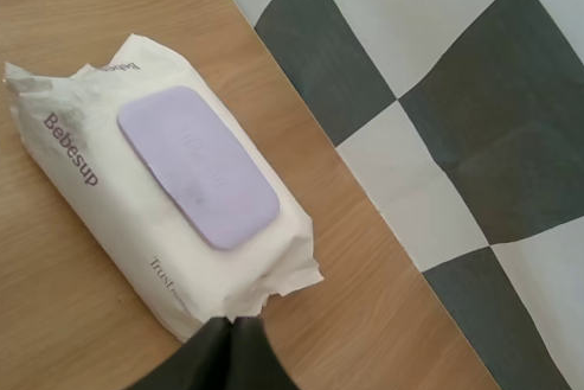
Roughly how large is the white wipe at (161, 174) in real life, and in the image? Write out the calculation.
Actual span ≈ 19.1 cm
Opposite edges: (81, 70), (262, 304)
Span in pixels = √((262 - 81)² + (304 - 70)²) = 296 px
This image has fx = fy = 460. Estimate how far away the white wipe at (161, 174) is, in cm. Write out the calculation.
Depth = focal length · actual span / span in pixels = 460 · 19.1 / 296 = 29.7 cm
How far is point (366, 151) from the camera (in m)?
0.459
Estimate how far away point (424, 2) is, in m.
0.355
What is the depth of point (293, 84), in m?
0.480
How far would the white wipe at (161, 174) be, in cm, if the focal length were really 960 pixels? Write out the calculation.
Depth = focal length · actual span / span in pixels = 960 · 19.1 / 296 = 61.9 cm
